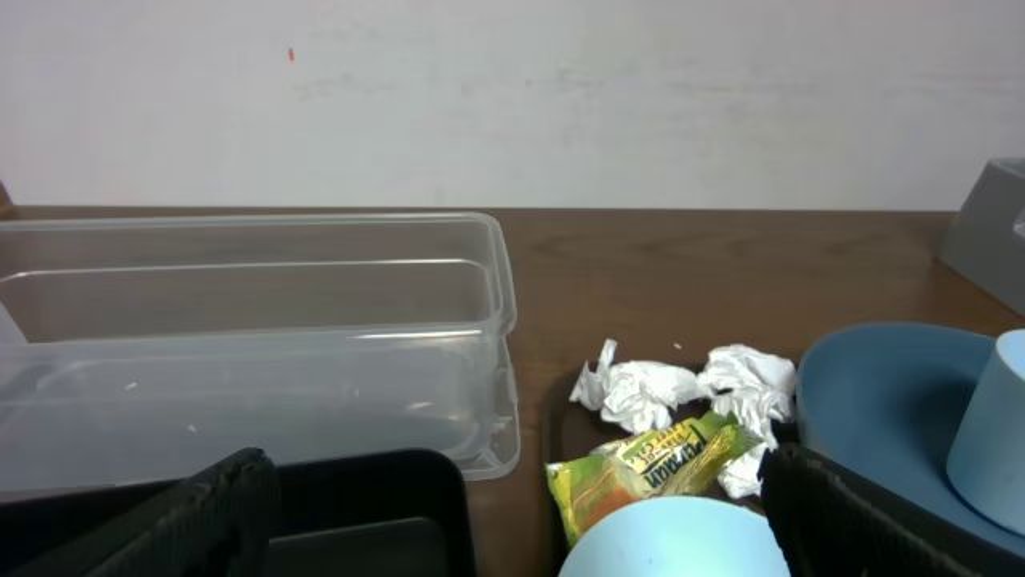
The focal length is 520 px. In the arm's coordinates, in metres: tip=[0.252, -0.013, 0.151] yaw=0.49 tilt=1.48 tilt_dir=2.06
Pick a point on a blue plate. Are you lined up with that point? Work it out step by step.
Blue plate: pixel (888, 375)
Going straight down, the gripper lands: below the image
Offset right in the image ≈ 0.249 m
Offset up in the image ≈ 0.198 m
Image right, in the arm's axes = (cos(yaw), sin(yaw)) = (cos(0.49), sin(0.49)) = (0.882, 0.471)
Image up, in the arm's axes = (-sin(yaw), cos(yaw)) = (-0.471, 0.882)
Move = offset right × image right + offset up × image up = 0.249 × (0.882, 0.471) + 0.198 × (-0.471, 0.882) = (0.126, 0.292) m
New position = tip + move = (0.252, -0.013) + (0.126, 0.292) = (0.378, 0.279) m
Length of the move = √(0.126² + 0.292²) = 0.318 m
Lined up (within 0.02 m)? 0.318 ≥ 0.02, so no
